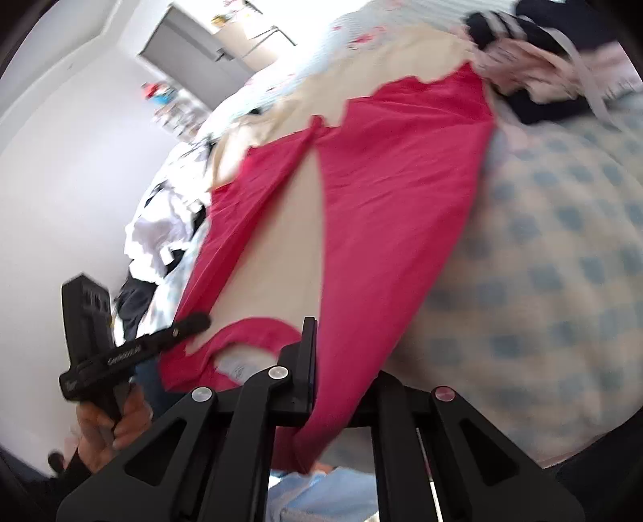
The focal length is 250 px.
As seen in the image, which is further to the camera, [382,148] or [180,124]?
[180,124]

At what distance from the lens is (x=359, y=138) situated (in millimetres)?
227

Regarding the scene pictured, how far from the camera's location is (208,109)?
2415 mm

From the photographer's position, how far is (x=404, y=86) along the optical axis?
0.779ft

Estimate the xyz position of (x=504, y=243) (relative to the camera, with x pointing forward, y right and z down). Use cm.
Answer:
(10.8, 10.4, -0.8)

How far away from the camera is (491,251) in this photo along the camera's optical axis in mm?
114

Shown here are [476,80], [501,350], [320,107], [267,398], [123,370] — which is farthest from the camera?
[320,107]

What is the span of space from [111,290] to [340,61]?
2466mm

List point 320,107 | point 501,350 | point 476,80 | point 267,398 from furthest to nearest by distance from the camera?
point 320,107, point 476,80, point 501,350, point 267,398

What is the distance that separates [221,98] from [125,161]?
1359 mm

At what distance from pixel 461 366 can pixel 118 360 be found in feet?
0.756

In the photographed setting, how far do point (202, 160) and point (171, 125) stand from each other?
2.573 metres

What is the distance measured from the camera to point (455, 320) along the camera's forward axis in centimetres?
11.5

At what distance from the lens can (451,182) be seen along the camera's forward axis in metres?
0.140

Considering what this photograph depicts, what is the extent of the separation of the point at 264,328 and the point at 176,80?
350.0 cm

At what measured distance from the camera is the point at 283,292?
0.210 metres

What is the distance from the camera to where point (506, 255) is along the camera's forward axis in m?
0.105

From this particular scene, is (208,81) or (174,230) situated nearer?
(174,230)

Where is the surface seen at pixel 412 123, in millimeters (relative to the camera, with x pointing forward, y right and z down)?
(194, 90, -129)

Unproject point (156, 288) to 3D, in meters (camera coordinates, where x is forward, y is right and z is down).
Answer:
(0.391, -0.304, 0.055)

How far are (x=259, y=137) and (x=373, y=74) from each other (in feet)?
0.835

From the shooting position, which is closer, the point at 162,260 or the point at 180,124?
the point at 162,260

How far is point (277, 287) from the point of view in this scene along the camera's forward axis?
21.8 centimetres
